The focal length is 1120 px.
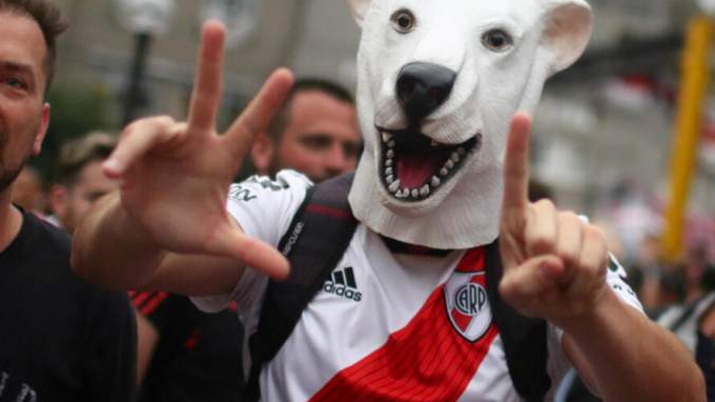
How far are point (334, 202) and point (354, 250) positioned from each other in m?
0.13

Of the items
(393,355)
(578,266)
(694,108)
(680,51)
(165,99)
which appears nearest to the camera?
(578,266)

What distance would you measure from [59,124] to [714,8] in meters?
13.8

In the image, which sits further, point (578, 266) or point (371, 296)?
point (371, 296)

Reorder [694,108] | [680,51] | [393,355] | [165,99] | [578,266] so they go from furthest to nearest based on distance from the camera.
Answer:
[165,99], [680,51], [694,108], [393,355], [578,266]

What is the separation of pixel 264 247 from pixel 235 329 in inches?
61.7

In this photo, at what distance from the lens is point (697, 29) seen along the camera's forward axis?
39.8ft

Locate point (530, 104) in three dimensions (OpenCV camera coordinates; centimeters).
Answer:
(39, -22, 252)

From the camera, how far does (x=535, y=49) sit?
2.56m

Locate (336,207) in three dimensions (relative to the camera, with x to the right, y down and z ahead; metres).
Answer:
(-0.05, 0.02, 2.49)

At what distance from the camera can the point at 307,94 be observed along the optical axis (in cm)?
449

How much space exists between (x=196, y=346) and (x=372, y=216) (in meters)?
1.23

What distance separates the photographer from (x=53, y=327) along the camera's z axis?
266 centimetres

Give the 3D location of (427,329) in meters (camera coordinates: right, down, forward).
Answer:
(0.14, 0.27, 2.32)

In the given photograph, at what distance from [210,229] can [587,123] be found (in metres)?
29.8

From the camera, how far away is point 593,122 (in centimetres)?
3107

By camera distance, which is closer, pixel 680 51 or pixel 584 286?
pixel 584 286

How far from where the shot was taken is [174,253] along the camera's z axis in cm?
225

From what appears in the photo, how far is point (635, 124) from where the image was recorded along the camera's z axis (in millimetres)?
31397

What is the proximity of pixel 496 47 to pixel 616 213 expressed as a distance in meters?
27.6

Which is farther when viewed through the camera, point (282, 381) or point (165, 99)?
point (165, 99)

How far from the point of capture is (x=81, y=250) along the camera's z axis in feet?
7.26

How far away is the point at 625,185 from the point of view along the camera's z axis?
30995 mm
